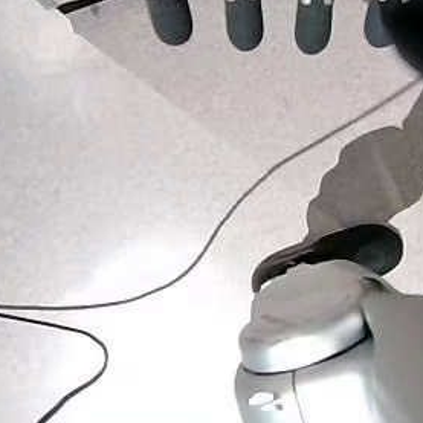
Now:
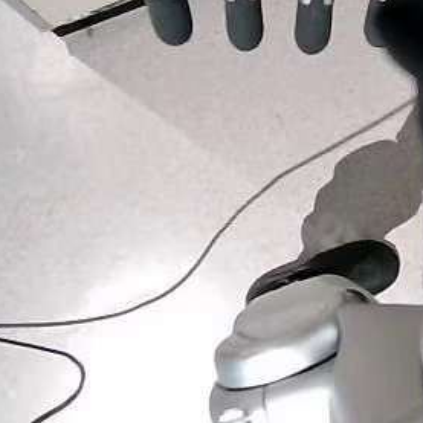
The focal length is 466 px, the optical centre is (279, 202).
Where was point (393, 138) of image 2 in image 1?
[398, 124]
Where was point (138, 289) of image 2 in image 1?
[145, 269]
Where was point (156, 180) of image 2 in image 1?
[163, 162]
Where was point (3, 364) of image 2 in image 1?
[13, 340]
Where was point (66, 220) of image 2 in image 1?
[73, 200]
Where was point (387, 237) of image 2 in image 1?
[391, 221]
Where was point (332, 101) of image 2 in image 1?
[339, 85]
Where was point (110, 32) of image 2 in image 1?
[115, 11]
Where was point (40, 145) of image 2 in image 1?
[46, 125]
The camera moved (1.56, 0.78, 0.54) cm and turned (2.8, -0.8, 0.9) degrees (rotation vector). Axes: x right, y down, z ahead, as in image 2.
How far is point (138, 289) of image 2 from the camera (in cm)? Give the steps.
In image 1: (145, 269)
Lens distortion: small
Corrected for the turn = (145, 269) rotated by (-2.8, 0.8, -0.9) degrees = (152, 294)
Disparity in x = 152 - 138 = 14 px
Pixels from centre = 152 - 279 = -127 px
Depth = (focal length * move right - pixels from centre * move ahead) / disparity = (466 * 1.56 - (-127) * 0.54) / 14 = (726.96 - (-68.58)) / 14 = 795.54 / 14 = 56.8 cm
